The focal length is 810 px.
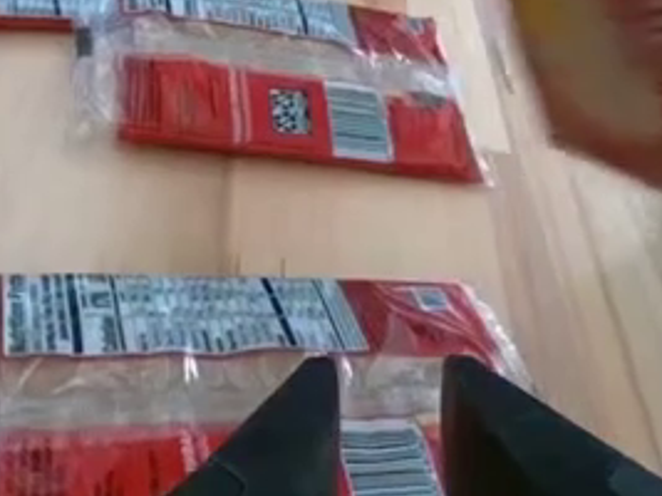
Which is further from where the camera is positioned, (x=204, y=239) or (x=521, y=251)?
(x=521, y=251)

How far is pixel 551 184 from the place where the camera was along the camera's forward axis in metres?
0.379

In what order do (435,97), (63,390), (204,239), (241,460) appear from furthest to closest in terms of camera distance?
(435,97) > (204,239) > (63,390) > (241,460)

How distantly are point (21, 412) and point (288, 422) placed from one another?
133 mm

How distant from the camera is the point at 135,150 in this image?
0.305 metres

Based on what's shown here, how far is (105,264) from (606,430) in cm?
18.7

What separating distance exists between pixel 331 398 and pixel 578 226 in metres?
0.295

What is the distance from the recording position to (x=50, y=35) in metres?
0.331

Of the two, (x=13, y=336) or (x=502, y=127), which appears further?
(x=502, y=127)

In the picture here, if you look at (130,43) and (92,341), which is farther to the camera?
(130,43)

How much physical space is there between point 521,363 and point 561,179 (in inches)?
4.87

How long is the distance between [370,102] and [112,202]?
124 millimetres

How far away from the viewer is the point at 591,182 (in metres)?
0.391

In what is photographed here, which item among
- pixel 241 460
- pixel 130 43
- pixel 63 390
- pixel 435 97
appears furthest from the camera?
pixel 435 97

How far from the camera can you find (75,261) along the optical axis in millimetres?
263

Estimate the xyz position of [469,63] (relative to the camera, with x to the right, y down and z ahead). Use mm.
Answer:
(74, -98, 427)

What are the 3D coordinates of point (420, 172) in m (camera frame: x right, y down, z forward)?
(0.038, -0.032, 0.345)

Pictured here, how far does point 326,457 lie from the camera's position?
3.27 inches

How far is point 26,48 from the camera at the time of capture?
0.321m

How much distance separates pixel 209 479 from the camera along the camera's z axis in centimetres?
7.0

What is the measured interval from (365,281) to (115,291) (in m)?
0.082

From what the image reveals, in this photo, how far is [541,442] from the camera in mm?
79

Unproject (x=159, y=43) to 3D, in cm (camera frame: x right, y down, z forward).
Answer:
(-7.0, -8.4, 32.7)
